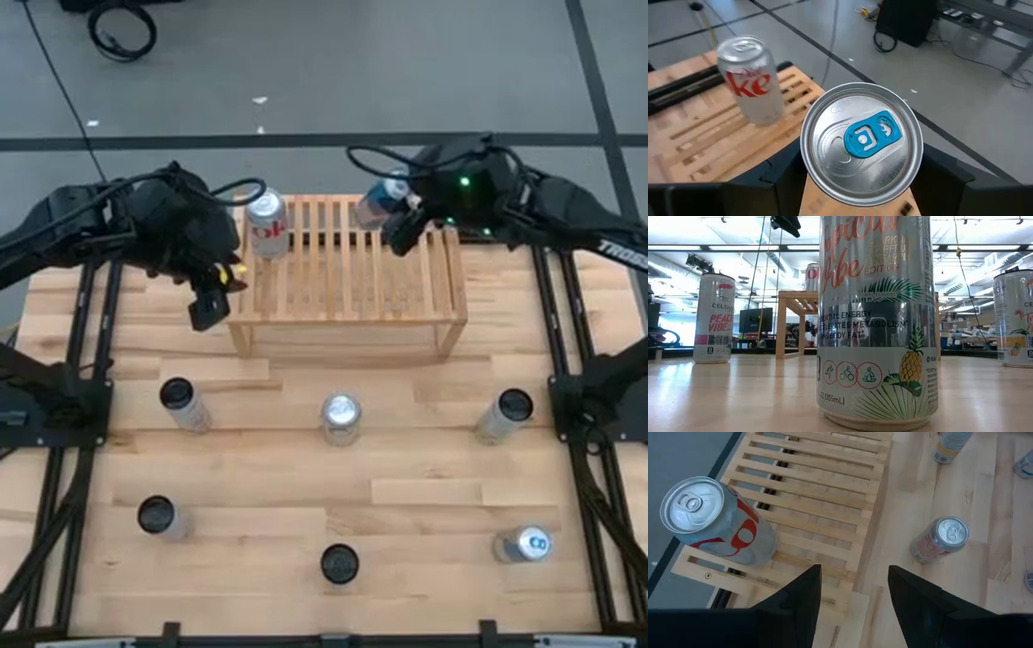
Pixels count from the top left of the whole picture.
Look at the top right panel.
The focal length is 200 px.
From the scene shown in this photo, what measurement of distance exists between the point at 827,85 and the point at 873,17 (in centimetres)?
154.5

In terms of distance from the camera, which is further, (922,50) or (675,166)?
(922,50)

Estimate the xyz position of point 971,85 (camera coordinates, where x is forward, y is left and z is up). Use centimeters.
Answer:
(195.0, -134.6, 23.6)

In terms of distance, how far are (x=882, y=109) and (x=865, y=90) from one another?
0.012 m

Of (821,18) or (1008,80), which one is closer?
(1008,80)

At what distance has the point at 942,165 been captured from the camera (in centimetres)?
6.8

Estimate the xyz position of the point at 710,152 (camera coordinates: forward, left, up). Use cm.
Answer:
(27.8, 18.5, -6.3)

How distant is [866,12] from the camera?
2.780m

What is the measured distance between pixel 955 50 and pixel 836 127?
2.796 metres

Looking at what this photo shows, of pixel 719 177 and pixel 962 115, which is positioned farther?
pixel 962 115

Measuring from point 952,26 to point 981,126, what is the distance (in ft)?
5.891

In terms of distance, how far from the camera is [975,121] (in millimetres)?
1656

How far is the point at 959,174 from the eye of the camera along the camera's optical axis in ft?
0.203

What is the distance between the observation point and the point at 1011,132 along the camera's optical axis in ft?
5.258

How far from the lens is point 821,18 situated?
266.4 centimetres

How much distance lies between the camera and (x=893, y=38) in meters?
2.335

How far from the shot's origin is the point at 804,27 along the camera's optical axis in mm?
2472
